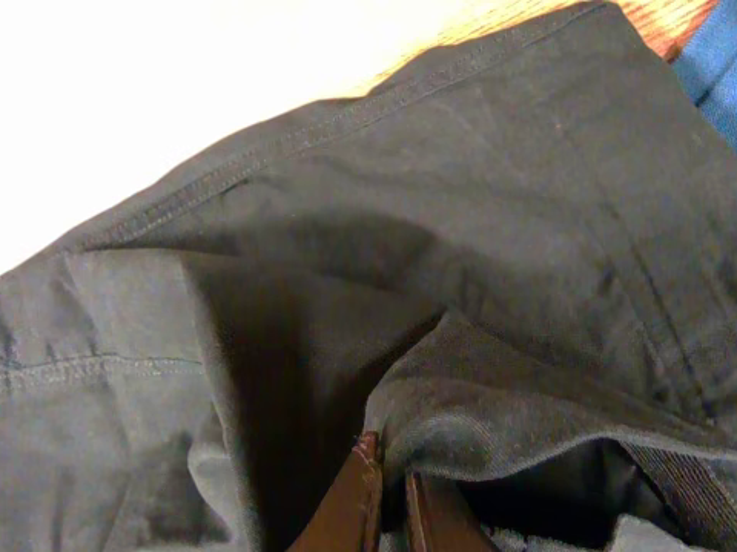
How far into the scene is the surface at (163, 500), counting from the camera (metres)? Tell me briefly.
Answer:
Somewhere near 0.246 m.
Who's closer to the camera, the surface at (590, 138) or the surface at (135, 480)? Answer in a sentence.
Answer:
The nearer one is the surface at (590, 138).
closer one? the surface at (229, 405) / the surface at (423, 430)
Answer in a sentence.
Answer:
I'd say the surface at (423, 430).
Depth to the surface at (323, 359), please. Answer in metres. Tell me briefly.
Answer:
Maybe 0.218 m.
What is the Euclidean distance between the surface at (423, 430) and the surface at (163, 500) (metres)? Tell me briefly.
Answer:
0.207 m or so.
If I'm looking through this camera, how far away is the surface at (114, 192) (metres)? Answer in a sentence.
Answer:
The camera is 0.261 m from the surface at (114, 192).
